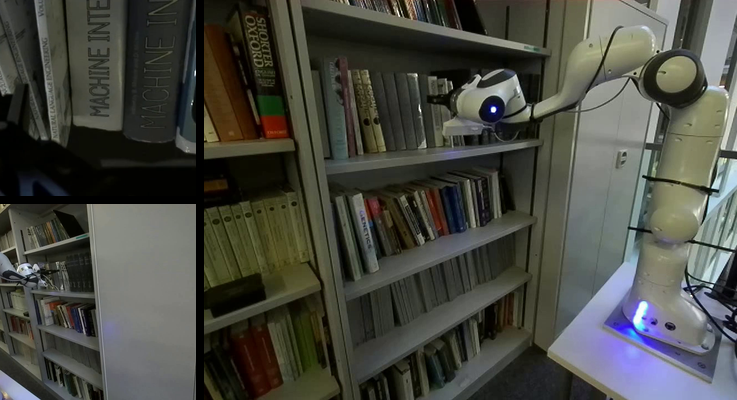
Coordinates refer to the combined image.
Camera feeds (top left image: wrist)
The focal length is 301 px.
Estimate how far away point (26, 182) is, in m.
0.090
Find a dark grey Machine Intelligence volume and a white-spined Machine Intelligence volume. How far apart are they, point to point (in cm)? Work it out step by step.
Dark grey Machine Intelligence volume: pixel (159, 28), depth ≈ 19.5 cm
White-spined Machine Intelligence volume: pixel (96, 28), depth ≈ 20.8 cm
Gap across the image ≈ 3.9 cm
Depth gap = 20.8 - 19.5 = 1.3 cm
Distance = √(gap across the image² + depth gap²) = √(3.9² + 1.3²) = 4.1 cm
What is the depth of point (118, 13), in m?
0.201
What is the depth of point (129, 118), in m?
0.232
